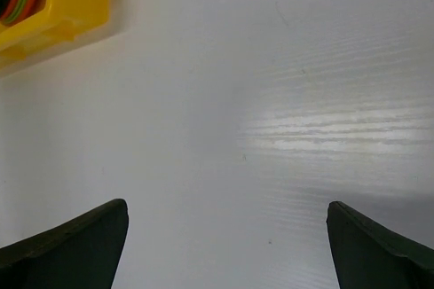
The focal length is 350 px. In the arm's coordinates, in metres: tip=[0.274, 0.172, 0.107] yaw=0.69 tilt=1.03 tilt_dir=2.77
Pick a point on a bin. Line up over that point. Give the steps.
Bin: pixel (73, 6)
Where the gripper would land: (320, 190)
Error right in the picture ≈ -0.213 m
Error up in the picture ≈ 0.155 m
Picture right, in the arm's axes = (cos(yaw), sin(yaw)) = (cos(0.69), sin(0.69)) = (0.771, 0.637)
Picture up, in the arm's axes = (-sin(yaw), cos(yaw)) = (-0.637, 0.771)
Move = error right * picture right + error up * picture up = -0.213 * (0.771, 0.637) + 0.155 * (-0.637, 0.771) = (-0.263, -0.016) m
Goal = tip + move = (0.274, 0.172) + (-0.263, -0.016) = (0.011, 0.156) m
Distance to move = sqrt((-0.263)^2 + (-0.016)^2) = 0.263 m
Lined up to begin with (within 0.02 m)? 0.263 >= 0.02, so no
